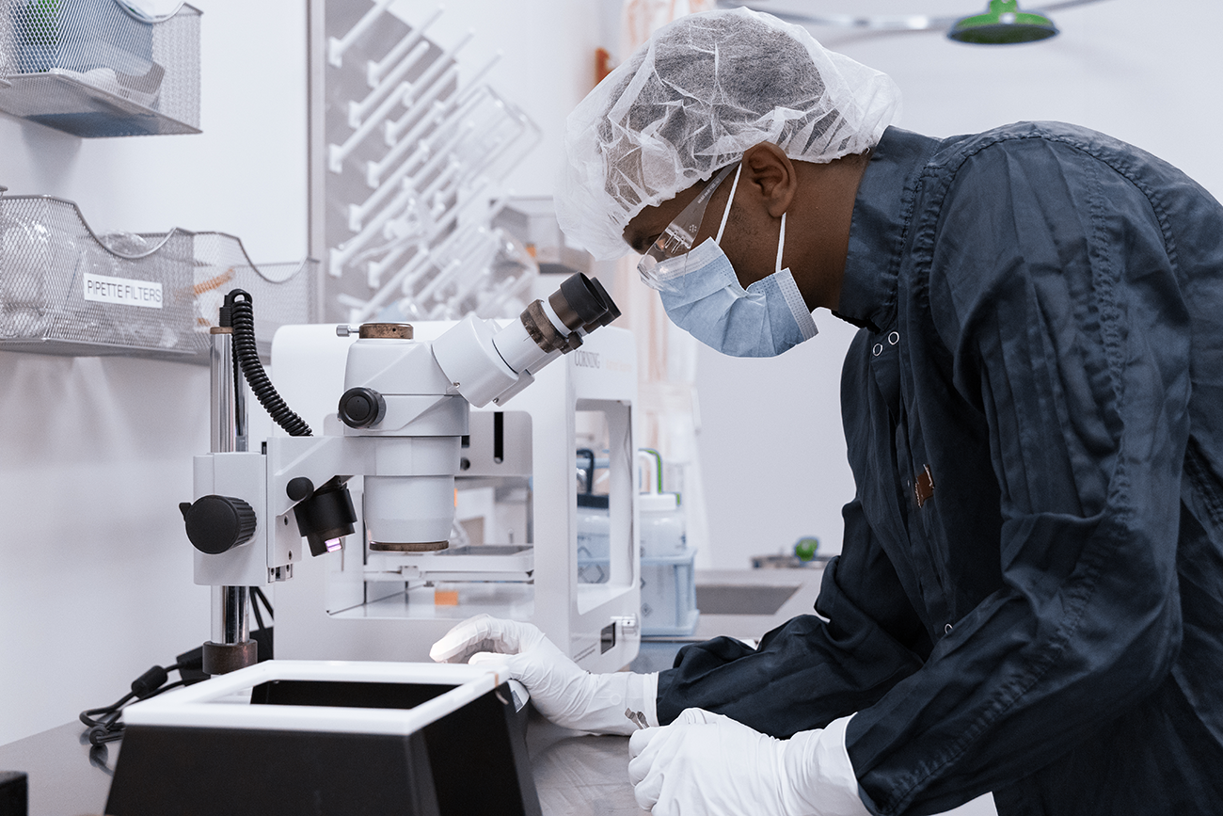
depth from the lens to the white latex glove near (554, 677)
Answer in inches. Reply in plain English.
The white latex glove near (554, 677) has a depth from the camera of 51.0 inches.

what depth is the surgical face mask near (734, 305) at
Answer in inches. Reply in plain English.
The distance from the camera to the surgical face mask near (734, 305) is 50.3 inches.

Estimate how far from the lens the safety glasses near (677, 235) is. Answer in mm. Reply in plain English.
In this image, the depth of the safety glasses near (677, 235) is roughly 1253 millimetres.

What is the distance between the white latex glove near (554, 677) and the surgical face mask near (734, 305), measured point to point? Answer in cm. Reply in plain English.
As the crow flies, the white latex glove near (554, 677) to the surgical face mask near (734, 305) is 33.0 centimetres.

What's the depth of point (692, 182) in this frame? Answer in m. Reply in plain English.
Looking through the camera, point (692, 182) is about 1.239 metres away.

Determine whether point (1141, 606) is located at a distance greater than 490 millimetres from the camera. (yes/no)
yes

